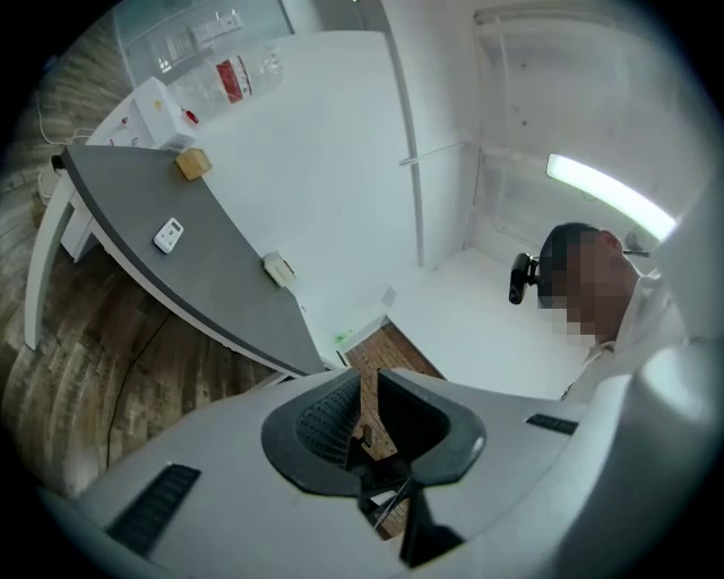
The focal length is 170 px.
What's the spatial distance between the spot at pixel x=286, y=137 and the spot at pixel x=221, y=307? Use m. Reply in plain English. Roughly 0.91 meters.
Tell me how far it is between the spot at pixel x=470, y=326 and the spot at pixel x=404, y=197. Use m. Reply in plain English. 1.49 meters
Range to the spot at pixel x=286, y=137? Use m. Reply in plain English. Roughly 0.69 meters from the viewpoint.
